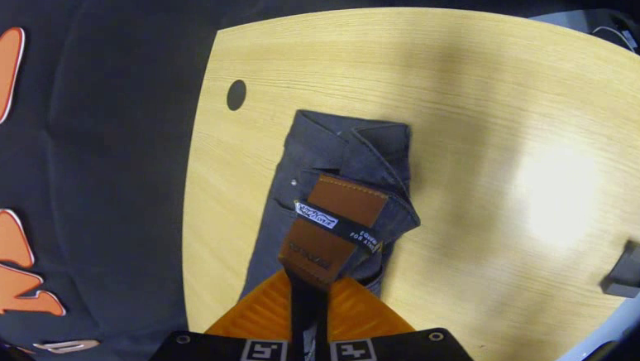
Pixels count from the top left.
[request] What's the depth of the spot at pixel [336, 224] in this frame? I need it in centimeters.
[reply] 13.1 centimeters, roughly.
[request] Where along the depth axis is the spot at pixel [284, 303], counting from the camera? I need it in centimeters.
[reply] The spot at pixel [284, 303] sits about 10.6 centimeters away.
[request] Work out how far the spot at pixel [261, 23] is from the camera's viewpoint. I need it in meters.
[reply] It's about 0.354 meters away.
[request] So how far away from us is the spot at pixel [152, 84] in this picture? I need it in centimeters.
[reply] Around 36.6 centimeters.
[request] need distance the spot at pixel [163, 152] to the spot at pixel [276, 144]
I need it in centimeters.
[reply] roughly 26.9 centimeters
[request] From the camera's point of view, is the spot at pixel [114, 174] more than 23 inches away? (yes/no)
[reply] No.
